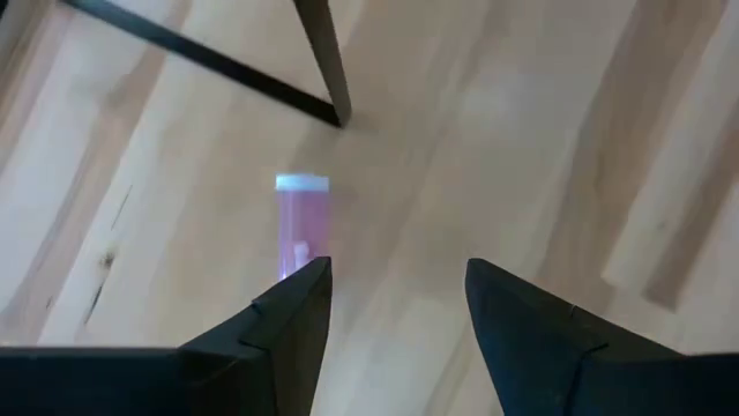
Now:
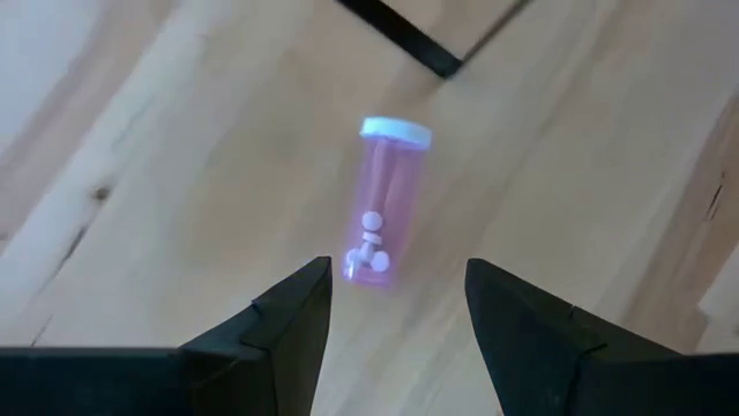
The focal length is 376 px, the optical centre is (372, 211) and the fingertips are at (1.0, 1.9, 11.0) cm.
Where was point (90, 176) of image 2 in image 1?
[99, 249]
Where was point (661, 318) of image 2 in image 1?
[570, 291]
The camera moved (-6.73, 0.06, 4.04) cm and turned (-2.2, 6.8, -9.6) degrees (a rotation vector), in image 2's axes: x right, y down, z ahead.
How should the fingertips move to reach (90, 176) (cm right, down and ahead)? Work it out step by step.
In image 1: (99, 249)
Lens distortion: small
With the camera's turn undone = (99, 249) rotated by (2.2, -6.8, 9.6) degrees = (23, 183)
Parallax in x = 23 - 90 = -67 px
Pixels from centre = 23 - 372 = -349 px
Depth = (focal length * move right - pixels from centre * move ahead) / parallax = (376 * (-6.73) - (-349) * 4.04) / (-67) = (-2530.48 - (-1409.96)) / (-67) = -1120.52 / (-67) = 16.7 cm
Right of the camera ~ -12.7 cm
Down from the camera ~ -1.6 cm
From the fingertips = (right, down, depth) - fingertips = (-12.7, -1.6, 16.7) - (1.0, 1.9, 11.0) = (-13.7, -3.5, 5.7) cm
Between the fingers? no
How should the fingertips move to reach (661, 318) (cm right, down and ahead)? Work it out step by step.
In image 1: (570, 291)
Lens distortion: small
With the camera's turn undone = (570, 291) rotated by (2.2, -6.8, 9.6) degrees = (501, 299)
Parallax in x = 501 - 661 = -160 px
Pixels from centre = 501 - 372 = 129 px
Depth = (focal length * move right - pixels from centre * move ahead) / parallax = (376 * (-6.73) - 129 * 4.04) / (-160) = (-2530.48 - 521.16) / (-160) = -3051.64 / (-160) = 19.1 cm
Right of the camera ~ 14.9 cm
Down from the camera ~ 5.5 cm
From the fingertips = (right, down, depth) - fingertips = (14.9, 5.5, 19.1) - (1.0, 1.9, 11.0) = (13.9, 3.6, 8.1) cm
Between the fingers? no
